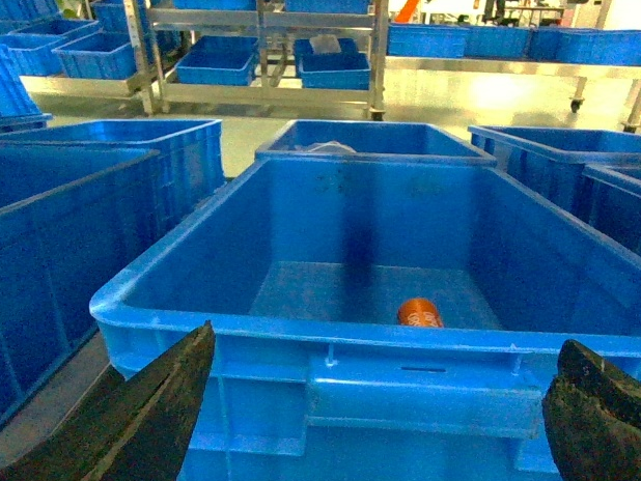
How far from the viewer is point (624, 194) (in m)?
0.507

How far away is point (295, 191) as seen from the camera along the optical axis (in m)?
0.581

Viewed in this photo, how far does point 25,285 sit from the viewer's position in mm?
356

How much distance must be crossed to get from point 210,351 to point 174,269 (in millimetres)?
186

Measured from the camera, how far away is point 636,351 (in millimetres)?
172

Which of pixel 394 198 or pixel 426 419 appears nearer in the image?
pixel 426 419

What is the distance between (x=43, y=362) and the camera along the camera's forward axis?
37.9 cm

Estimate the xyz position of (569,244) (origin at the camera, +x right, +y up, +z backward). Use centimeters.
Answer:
(20.7, -0.3, -33.9)

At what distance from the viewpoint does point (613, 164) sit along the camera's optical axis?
1.950 ft

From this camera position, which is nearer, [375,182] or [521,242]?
[521,242]

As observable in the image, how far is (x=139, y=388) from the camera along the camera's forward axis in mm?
77

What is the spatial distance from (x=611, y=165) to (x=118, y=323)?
2.183ft

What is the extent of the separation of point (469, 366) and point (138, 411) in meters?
0.149

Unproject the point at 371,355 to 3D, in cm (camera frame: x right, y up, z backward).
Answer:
(2.3, -5.1, -18.3)

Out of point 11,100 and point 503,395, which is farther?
point 11,100

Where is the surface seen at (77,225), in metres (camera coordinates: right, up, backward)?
(-0.246, 0.015, -0.426)

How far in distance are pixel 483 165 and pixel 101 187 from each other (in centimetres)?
47.8

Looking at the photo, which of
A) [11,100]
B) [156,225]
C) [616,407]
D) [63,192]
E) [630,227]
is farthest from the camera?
[11,100]

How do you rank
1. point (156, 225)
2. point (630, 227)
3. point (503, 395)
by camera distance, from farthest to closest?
point (156, 225) → point (630, 227) → point (503, 395)

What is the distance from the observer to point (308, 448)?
21.0cm

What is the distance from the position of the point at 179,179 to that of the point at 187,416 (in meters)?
0.731

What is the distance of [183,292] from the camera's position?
285 mm

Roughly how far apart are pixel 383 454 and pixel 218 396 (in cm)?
8.8
